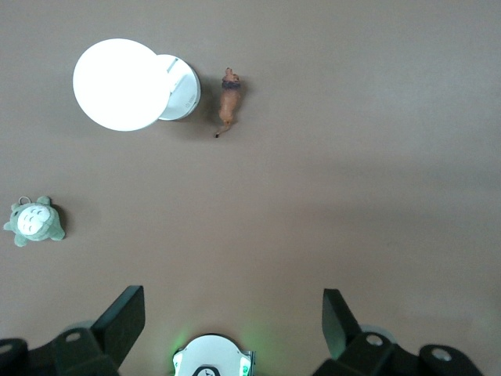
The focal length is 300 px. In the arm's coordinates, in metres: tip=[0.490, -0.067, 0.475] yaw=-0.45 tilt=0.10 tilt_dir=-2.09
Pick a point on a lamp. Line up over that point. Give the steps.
Lamp: pixel (127, 86)
Going straight down, the gripper lands at: (249, 179)
Offset right in the picture ≈ -0.147 m
Offset up in the picture ≈ 0.155 m
Picture right, in the arm's axes = (cos(yaw), sin(yaw)) = (cos(-0.45), sin(-0.45)) = (0.900, -0.435)
Picture up, in the arm's axes = (-sin(yaw), cos(yaw)) = (0.435, 0.900)
Move = offset right × picture right + offset up × picture up = -0.147 × (0.900, -0.435) + 0.155 × (0.435, 0.900) = (-0.065, 0.203) m
Target = tip + move = (0.490, -0.067) + (-0.065, 0.203) = (0.425, 0.136) m
Distance to move = √((-0.065)² + 0.203²) = 0.213 m
Lined up already (within 0.02 m)? 0.213 ≥ 0.02, so no
